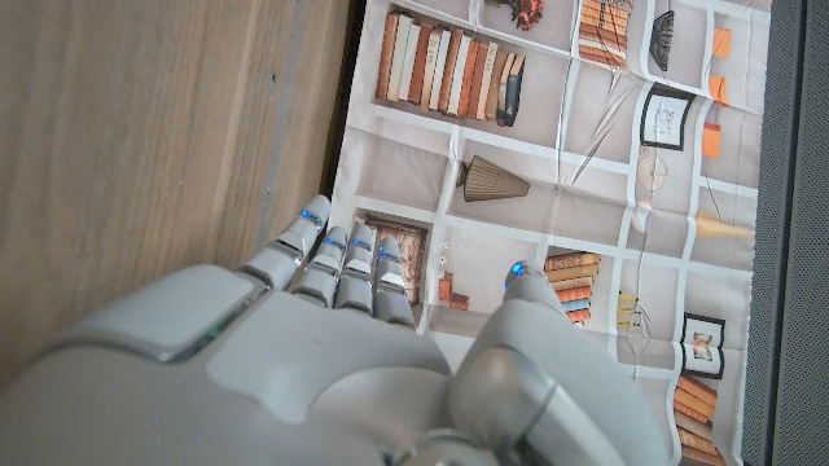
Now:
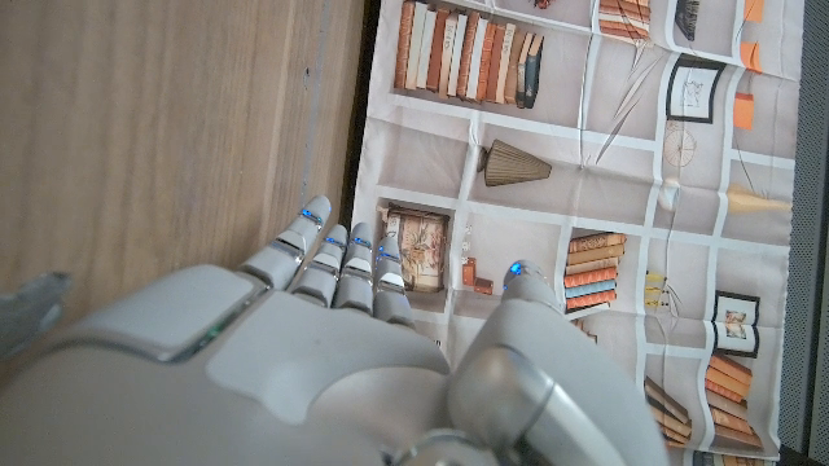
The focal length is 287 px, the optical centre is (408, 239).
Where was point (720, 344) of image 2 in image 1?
[688, 366]
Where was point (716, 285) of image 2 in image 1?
[685, 307]
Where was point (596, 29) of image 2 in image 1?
[575, 53]
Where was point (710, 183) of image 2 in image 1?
[680, 207]
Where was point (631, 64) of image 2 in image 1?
[608, 89]
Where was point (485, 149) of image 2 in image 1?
[464, 164]
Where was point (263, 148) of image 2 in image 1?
[213, 156]
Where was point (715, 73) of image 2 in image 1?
[686, 103]
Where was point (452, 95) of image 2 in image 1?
[434, 108]
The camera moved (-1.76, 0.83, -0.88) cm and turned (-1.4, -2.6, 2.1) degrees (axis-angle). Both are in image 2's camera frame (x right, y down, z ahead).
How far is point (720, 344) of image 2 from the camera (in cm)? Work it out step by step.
Same point in image 1: (688, 366)
Lens distortion: small, but non-square pixels can throw off triangulation
Depth by eye ≈ 54.2 cm
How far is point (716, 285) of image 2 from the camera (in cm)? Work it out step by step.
Same point in image 1: (685, 307)
Lens distortion: small
With the camera's turn undone = (685, 307) rotated by (1.4, 2.6, -2.1) degrees = (712, 292)
Parallax in y = 292 - 285 = 7 px, too small to triangulate
Depth by eye ≈ 54.9 cm
